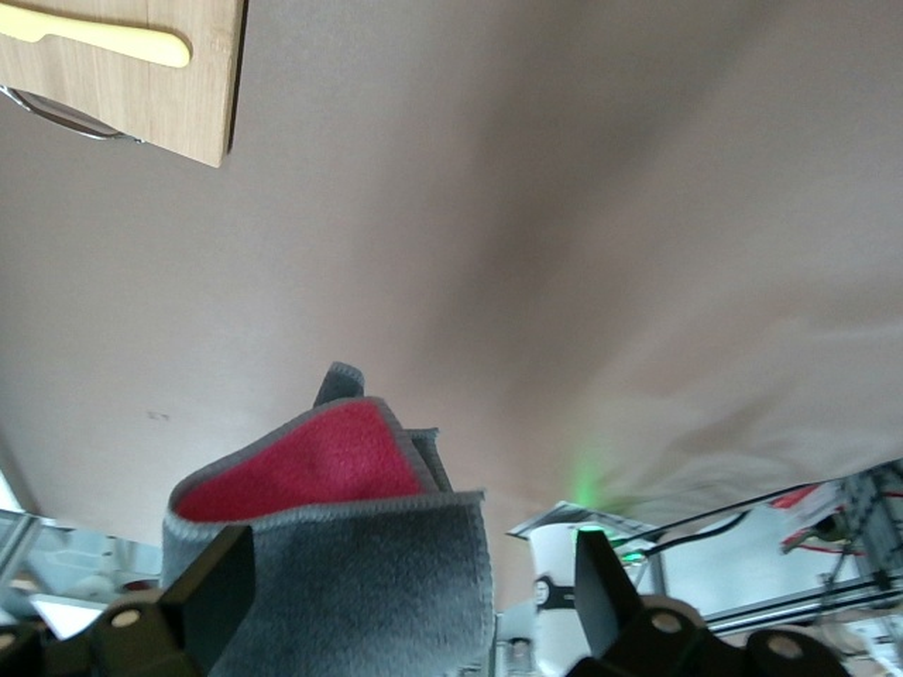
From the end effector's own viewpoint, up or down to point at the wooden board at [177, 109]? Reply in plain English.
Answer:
It's up.
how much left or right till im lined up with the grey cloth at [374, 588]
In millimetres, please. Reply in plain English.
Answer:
It comes to 15 mm to the left.
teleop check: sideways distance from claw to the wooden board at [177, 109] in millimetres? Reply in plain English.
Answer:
Estimate: 196 mm to the left.
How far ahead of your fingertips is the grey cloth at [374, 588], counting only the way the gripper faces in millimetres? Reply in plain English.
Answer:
Looks like 6 mm.
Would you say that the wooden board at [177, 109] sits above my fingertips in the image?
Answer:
Yes.
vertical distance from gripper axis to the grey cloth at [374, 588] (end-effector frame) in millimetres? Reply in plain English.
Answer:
Offset is 19 mm down.
